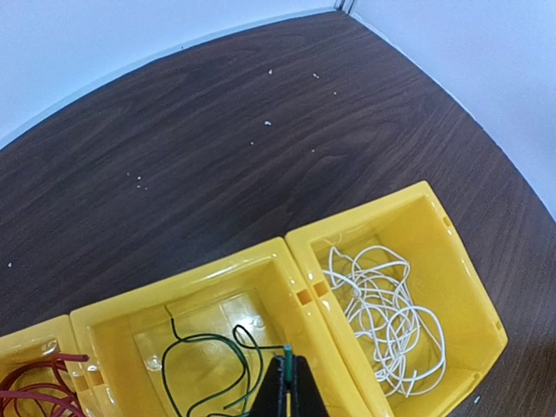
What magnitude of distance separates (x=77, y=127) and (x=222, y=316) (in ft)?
0.773

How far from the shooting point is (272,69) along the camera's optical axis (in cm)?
32.7

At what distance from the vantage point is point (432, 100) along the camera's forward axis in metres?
0.387

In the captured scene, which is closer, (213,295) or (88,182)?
(213,295)

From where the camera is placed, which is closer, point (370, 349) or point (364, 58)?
point (370, 349)

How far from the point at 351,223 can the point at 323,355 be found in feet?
0.248

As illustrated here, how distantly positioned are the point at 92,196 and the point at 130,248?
62mm

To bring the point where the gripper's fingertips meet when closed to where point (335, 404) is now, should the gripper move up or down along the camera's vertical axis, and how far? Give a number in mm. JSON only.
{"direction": "down", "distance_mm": 47}

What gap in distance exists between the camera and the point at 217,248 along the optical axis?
223 millimetres

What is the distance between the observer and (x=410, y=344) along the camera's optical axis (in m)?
0.219

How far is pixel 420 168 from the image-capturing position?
0.313 meters

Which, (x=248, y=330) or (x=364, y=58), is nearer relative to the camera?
(x=248, y=330)

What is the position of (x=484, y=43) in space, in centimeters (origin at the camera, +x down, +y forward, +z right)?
(-29.2, 35.4, 33.5)

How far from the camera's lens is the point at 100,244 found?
0.200m

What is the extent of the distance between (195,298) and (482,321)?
0.653ft

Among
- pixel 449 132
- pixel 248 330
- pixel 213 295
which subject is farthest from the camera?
pixel 449 132

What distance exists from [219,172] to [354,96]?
20.2cm

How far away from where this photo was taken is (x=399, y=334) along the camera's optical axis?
0.219m

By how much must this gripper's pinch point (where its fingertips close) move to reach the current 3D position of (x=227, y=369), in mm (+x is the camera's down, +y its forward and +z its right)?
(54, 91, -42)

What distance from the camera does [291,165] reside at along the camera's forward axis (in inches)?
10.69

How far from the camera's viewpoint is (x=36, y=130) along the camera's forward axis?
22.4 centimetres

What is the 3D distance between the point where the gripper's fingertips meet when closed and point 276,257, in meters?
0.065

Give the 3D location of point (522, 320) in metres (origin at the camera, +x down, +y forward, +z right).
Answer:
(0.126, 0.263, 0.292)

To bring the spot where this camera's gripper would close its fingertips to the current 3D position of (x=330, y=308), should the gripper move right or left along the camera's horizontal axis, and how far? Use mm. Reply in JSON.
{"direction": "right", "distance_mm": 22}

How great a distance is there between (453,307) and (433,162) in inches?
7.61

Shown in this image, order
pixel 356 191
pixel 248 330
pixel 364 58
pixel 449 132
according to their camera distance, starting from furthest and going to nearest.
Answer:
1. pixel 364 58
2. pixel 449 132
3. pixel 356 191
4. pixel 248 330

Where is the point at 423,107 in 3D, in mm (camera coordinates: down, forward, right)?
(-159, 370, 199)
